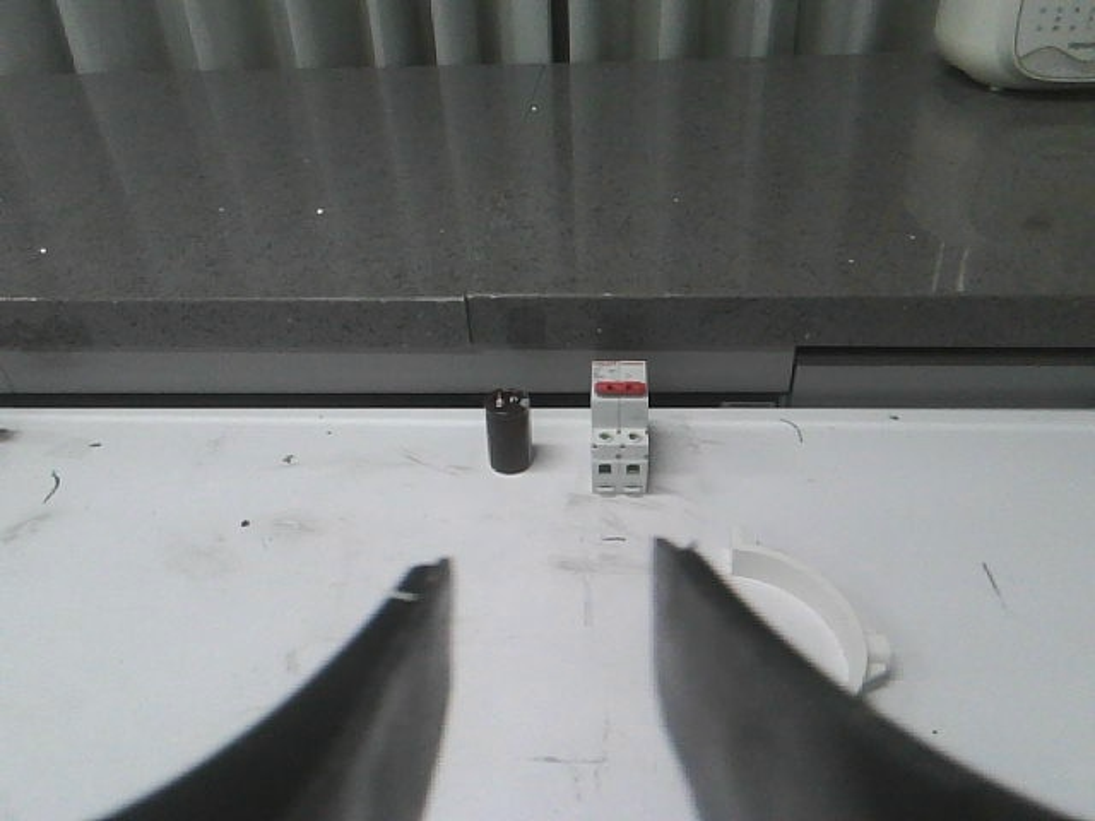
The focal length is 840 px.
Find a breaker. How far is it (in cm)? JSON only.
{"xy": [618, 392], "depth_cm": 51.5}
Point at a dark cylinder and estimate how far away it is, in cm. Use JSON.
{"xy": [507, 406], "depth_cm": 54.4}
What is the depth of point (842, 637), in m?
0.441
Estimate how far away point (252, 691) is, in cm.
43.3
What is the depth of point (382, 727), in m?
0.079
